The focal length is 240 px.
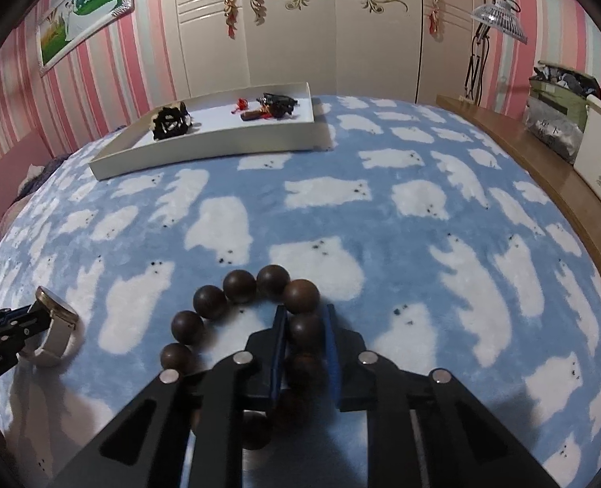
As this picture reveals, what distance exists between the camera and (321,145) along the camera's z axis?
0.269 m

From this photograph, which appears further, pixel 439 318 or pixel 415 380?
pixel 439 318

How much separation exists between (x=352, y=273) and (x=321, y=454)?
10.6cm

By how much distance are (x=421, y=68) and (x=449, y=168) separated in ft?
3.461

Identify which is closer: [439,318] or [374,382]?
[374,382]

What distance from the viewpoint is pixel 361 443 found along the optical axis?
0.267ft

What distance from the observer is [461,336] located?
4.41 inches

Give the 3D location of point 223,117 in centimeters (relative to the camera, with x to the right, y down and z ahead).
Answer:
(-13.3, -21.8, 36.4)

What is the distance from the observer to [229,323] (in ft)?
0.419

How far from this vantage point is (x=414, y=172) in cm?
22.4

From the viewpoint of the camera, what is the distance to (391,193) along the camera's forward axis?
0.202m

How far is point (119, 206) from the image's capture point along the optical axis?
0.214 metres

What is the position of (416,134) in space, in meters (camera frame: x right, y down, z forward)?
(0.161, -0.154, 0.289)

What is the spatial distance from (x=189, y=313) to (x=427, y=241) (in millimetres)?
164

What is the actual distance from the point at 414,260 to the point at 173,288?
0.162 meters

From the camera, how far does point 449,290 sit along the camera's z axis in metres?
0.134

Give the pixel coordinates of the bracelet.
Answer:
(240, 287)

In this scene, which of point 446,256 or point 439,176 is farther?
point 439,176
